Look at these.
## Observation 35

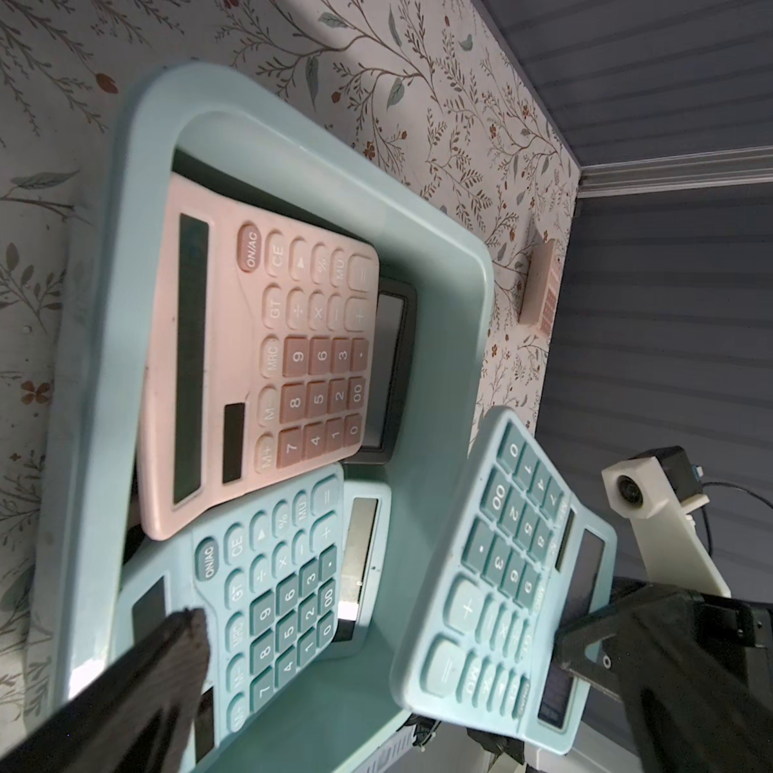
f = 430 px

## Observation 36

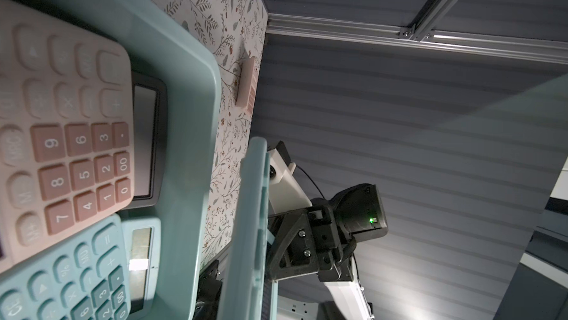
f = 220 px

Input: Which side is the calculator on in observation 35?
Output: right
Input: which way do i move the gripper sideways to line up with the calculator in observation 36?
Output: left
